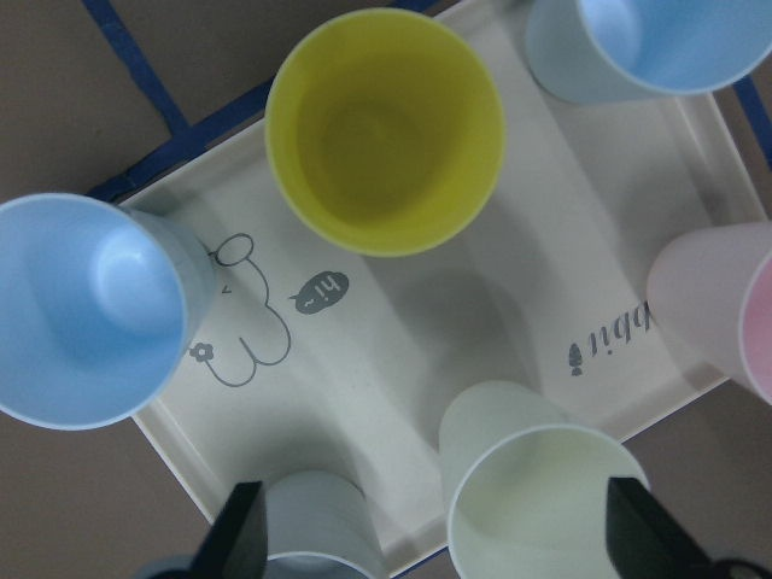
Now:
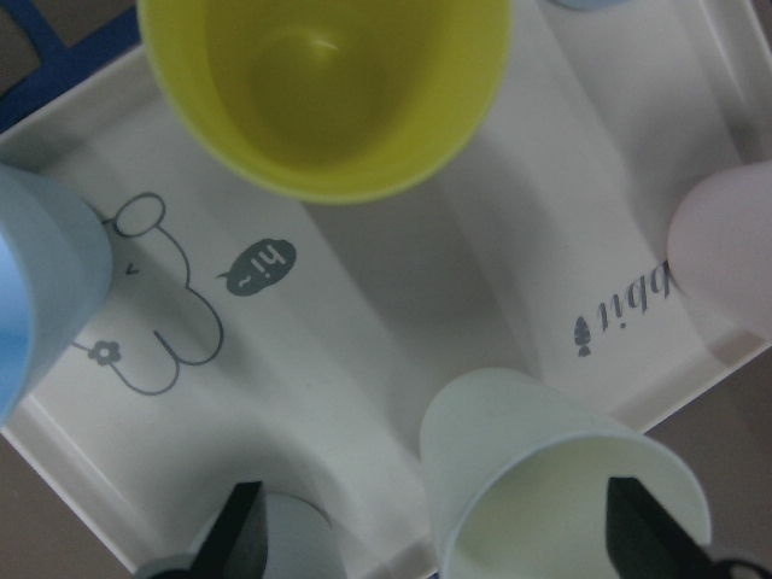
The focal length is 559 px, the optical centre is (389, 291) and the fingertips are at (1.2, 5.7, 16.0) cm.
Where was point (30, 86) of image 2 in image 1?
[163, 153]
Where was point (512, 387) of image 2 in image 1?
[509, 395]
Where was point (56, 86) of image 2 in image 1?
[181, 153]
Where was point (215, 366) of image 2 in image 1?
[283, 366]
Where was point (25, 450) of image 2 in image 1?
[144, 426]
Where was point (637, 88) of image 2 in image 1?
[624, 164]
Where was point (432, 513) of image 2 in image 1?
[445, 494]
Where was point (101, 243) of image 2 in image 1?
[208, 269]
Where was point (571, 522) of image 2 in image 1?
[552, 503]
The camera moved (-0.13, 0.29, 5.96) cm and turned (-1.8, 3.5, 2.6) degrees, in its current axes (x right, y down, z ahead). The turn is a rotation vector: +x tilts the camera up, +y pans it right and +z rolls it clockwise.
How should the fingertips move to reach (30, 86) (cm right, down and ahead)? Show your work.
In image 1: (163, 153)
Lens distortion: small
Corrected for the turn = (163, 153) rotated by (1.8, -3.5, -2.6) degrees = (113, 142)
Shift in x = 113 − 30 = 83 px
Pixels from centre = 113 − 389 = -276 px
Depth = (focal length × move right − pixels from centre × move ahead) ÷ shift = (559 × (-0.13) − (-276) × 5.96) ÷ 83 = (-72.67 − (-1644.96)) ÷ 83 = 1572.29 ÷ 83 = 18.9 cm
Right of the camera = (x − centre x) × depth ÷ focal length = (30 − 389) × 18.9 ÷ 559 = -12.1 cm
Down from the camera = (y − centre y) × depth ÷ focal length = (86 − 291) × 18.9 ÷ 559 = -6.9 cm
From the fingertips = (right, down, depth) − fingertips = (-12.1, -6.9, 18.9) − (1.2, 5.7, 16.0) = (-13.3, -12.6, 2.9) cm
Would closing now pinch that exact spot? no
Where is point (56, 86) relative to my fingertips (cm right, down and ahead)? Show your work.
In image 1: (181, 153)
Lens distortion: small
Corrected for the turn = (181, 153) rotated by (1.8, -3.5, -2.6) degrees = (133, 141)
Shift in x = 133 − 56 = 77 px
Pixels from centre = 133 − 389 = -256 px
Depth = (focal length × move right − pixels from centre × move ahead) ÷ shift = (559 × (-0.13) − (-256) × 5.96) ÷ 77 = (-72.67 − (-1525.76)) ÷ 77 = 1453.09 ÷ 77 = 18.9 cm
Right of the camera = (x − centre x) × depth ÷ focal length = (56 − 389) × 18.9 ÷ 559 = -11.3 cm
Down from the camera = (y − centre y) × depth ÷ focal length = (86 − 291) × 18.9 ÷ 559 = -6.9 cm
From the fingertips = (right, down, depth) − fingertips = (-11.3, -6.9, 18.9) − (1.2, 5.7, 16.0) = (-12.5, -12.6, 2.9) cm
Would closing now pinch that exact spot? no
